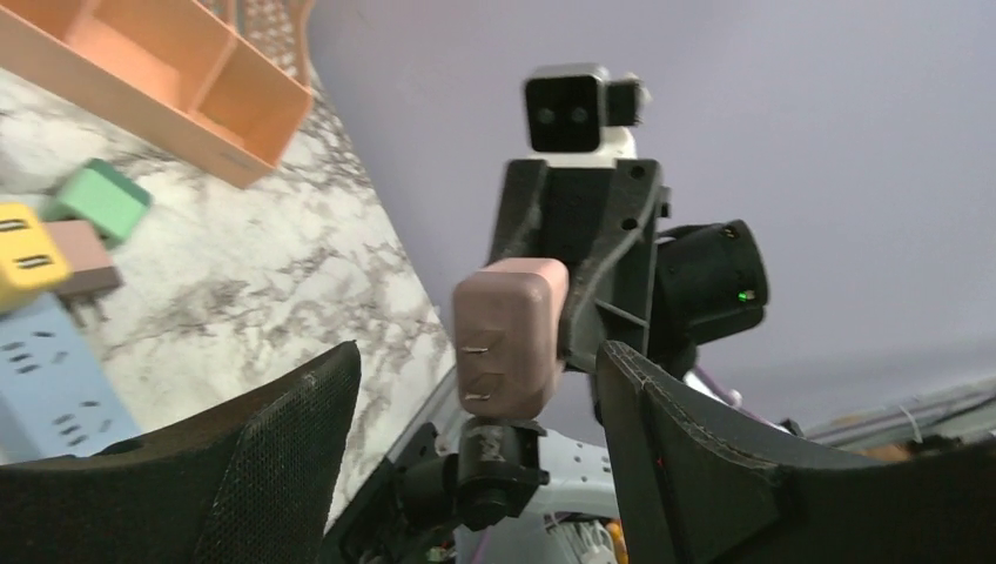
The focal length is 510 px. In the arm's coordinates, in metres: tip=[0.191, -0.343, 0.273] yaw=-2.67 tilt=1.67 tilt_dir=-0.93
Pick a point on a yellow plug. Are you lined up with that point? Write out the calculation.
Yellow plug: at (35, 270)
Where the gripper would land if lowered vertically: (477, 351)
Gap right in the image ≈ -0.074 m
Gap up in the image ≈ 0.077 m
Image right, in the arm's axes = (cos(yaw), sin(yaw)) = (cos(-2.67), sin(-2.67)) = (-0.891, -0.454)
Image up, in the arm's axes = (-sin(yaw), cos(yaw)) = (0.454, -0.891)
Move = gap right × image right + gap up × image up = -0.074 × (-0.891, -0.454) + 0.077 × (0.454, -0.891) = (0.101, -0.035) m
Goal = tip + move = (0.191, -0.343) + (0.101, -0.035) = (0.292, -0.378) m
Distance to move = √(0.101² + (-0.035)²) = 0.107 m
Lined up (within 0.02 m)? 0.107 ≥ 0.02, so no
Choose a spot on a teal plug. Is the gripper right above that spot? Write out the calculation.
Teal plug: at (101, 199)
Where the gripper would land if lowered vertically: (477, 351)
Gap right in the image ≈ -0.077 m
Gap up in the image ≈ 0.176 m
Image right, in the arm's axes = (cos(yaw), sin(yaw)) = (cos(-2.67), sin(-2.67)) = (-0.891, -0.454)
Image up, in the arm's axes = (-sin(yaw), cos(yaw)) = (0.454, -0.891)
Move = gap right × image right + gap up × image up = -0.077 × (-0.891, -0.454) + 0.176 × (0.454, -0.891) = (0.149, -0.122) m
Goal = tip + move = (0.191, -0.343) + (0.149, -0.122) = (0.340, -0.465) m
Distance to move = √(0.149² + (-0.122)²) = 0.193 m
Lined up (within 0.02 m)? 0.193 ≥ 0.02, so no
